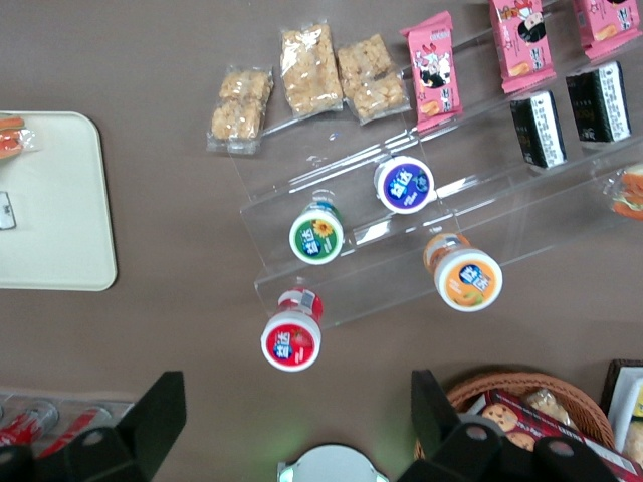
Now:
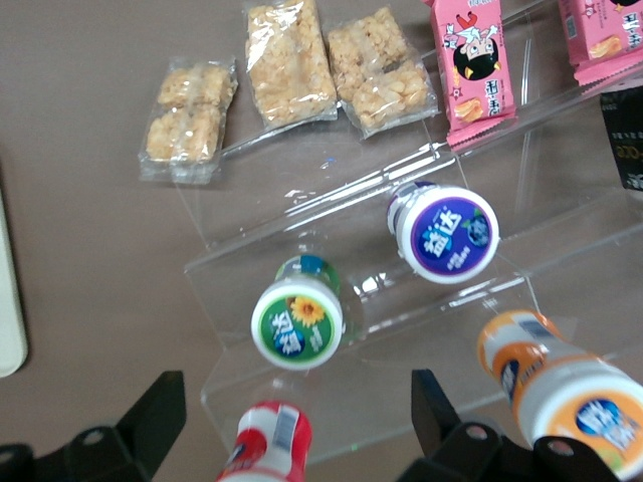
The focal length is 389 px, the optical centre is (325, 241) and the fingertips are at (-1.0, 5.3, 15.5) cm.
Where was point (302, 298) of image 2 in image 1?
[320, 220]
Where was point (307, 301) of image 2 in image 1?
[323, 222]
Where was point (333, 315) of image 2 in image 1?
[337, 231]
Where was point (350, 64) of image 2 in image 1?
[352, 74]
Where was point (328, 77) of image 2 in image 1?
[337, 83]
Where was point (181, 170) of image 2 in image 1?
[235, 144]
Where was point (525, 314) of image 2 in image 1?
[451, 234]
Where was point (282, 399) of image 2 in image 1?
[304, 287]
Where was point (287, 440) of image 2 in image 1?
[309, 304]
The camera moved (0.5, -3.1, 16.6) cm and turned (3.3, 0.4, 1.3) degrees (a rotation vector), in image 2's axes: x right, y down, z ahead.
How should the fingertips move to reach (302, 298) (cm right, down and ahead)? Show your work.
In image 1: (320, 220)
Lens distortion: small
Corrected for the turn = (320, 220) rotated by (-3.3, -0.4, -1.3) degrees = (317, 243)
Parallax in y = 243 - 298 = -55 px
Pixels from centre = 243 - 241 = 2 px
Depth = (focal length * move down - pixels from centre * move ahead) / parallax = (389 * (-3.1) - 2 * 16.6) / (-55) = (-1205.9 - 33.2) / (-55) = -1239.1 / (-55) = 22.5 cm
Right of the camera = (x - centre x) * depth / focal length = (302 - 325) * 22.5 / 389 = -1.3 cm
Down from the camera = (y - centre y) * depth / focal length = (298 - 241) * 22.5 / 389 = 3.3 cm
Offset = (right, down, depth) - fingertips = (-1.3, 3.3, 22.5) - (-1.0, 5.3, 15.5) = (-0.3, -2.0, 7.0) cm
Between the fingers? no
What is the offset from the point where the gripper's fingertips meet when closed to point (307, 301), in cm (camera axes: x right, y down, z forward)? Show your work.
In image 1: (323, 222)
Lens distortion: small
Corrected for the turn = (323, 222) rotated by (-3.3, -0.4, -1.3) degrees = (320, 244)
Parallax in y = 244 - 301 = -57 px
Pixels from centre = 244 - 241 = 3 px
Depth = (focal length * move down - pixels from centre * move ahead) / parallax = (389 * (-3.1) - 3 * 16.6) / (-57) = (-1205.9 - 49.8) / (-57) = -1255.7 / (-57) = 22.0 cm
Right of the camera = (x - centre x) * depth / focal length = (307 - 325) * 22.0 / 389 = -1.0 cm
Down from the camera = (y - centre y) * depth / focal length = (301 - 241) * 22.0 / 389 = 3.4 cm
Offset = (right, down, depth) - fingertips = (-1.0, 3.4, 22.0) - (-1.0, 5.3, 15.5) = (0.0, -1.9, 6.5) cm
Between the fingers? no
